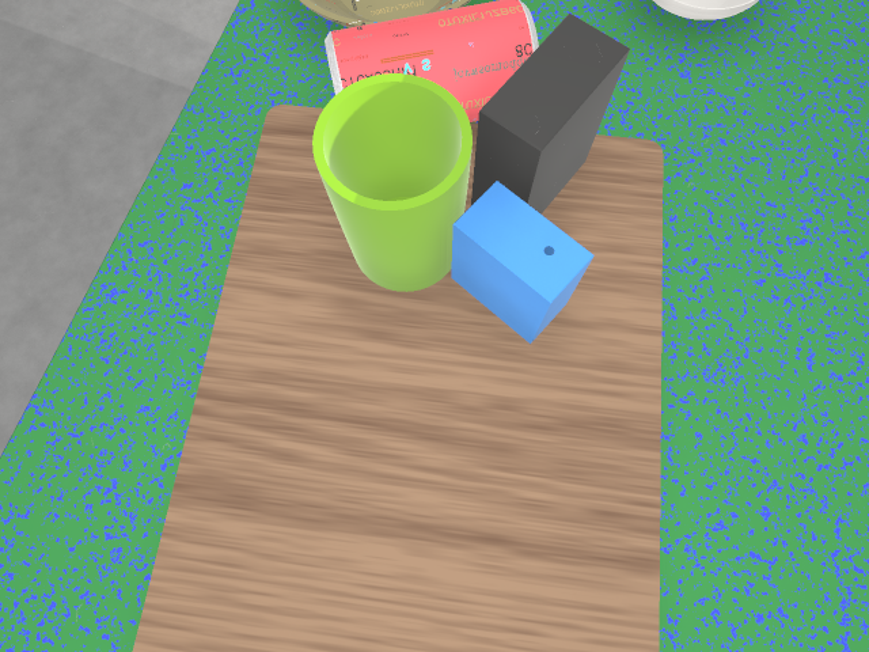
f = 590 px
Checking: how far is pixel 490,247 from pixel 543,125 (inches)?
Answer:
2.5 in.
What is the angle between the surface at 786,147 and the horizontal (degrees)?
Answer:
0°.
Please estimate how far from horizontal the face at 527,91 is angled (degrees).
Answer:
0°.
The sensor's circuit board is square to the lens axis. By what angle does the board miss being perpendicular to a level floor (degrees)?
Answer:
72°.
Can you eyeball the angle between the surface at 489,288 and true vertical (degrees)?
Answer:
0°.
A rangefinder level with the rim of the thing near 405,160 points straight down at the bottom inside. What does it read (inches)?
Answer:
4.0 in.
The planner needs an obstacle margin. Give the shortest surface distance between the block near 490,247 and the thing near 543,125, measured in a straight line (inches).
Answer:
0.4 in.
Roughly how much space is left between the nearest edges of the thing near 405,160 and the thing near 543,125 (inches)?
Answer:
0.4 in.
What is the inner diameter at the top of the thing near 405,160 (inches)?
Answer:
2.5 in.
